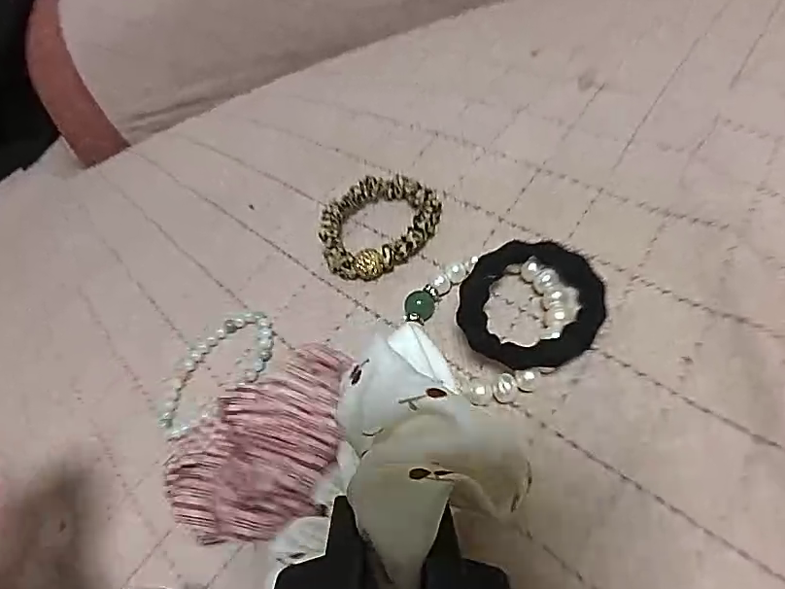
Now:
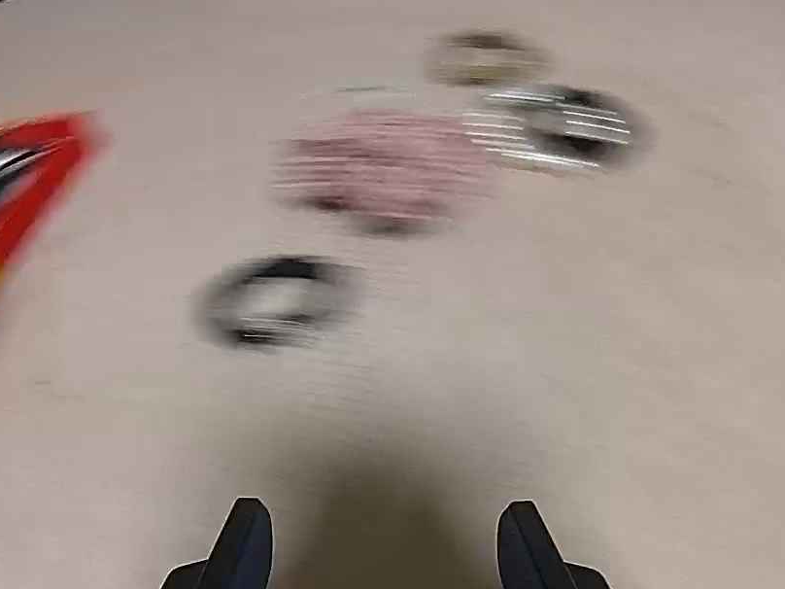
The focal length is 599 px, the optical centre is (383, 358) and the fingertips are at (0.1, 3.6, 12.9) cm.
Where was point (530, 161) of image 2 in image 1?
[469, 396]
